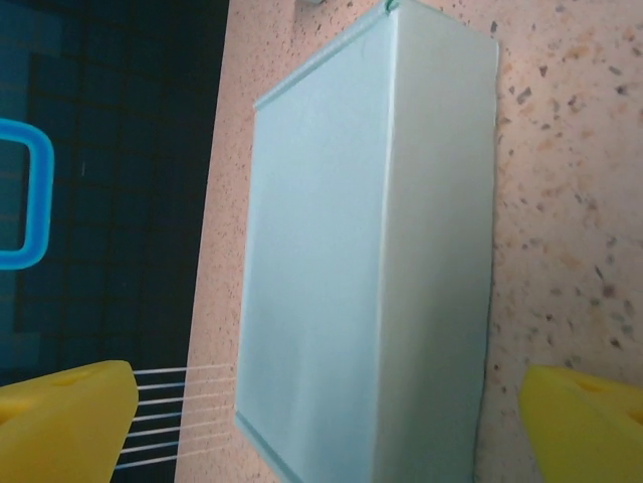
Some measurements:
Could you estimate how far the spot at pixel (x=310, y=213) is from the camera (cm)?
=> Roughly 12.9 centimetres from the viewpoint.
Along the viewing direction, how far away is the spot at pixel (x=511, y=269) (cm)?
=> The spot at pixel (x=511, y=269) sits about 11.2 centimetres away.
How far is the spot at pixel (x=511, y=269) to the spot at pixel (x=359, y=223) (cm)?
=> Approximately 4.7 centimetres.
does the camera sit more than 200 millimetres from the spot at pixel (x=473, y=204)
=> no
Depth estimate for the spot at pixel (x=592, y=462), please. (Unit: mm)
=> 70 millimetres, roughly.
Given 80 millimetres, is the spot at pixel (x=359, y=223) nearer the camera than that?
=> no
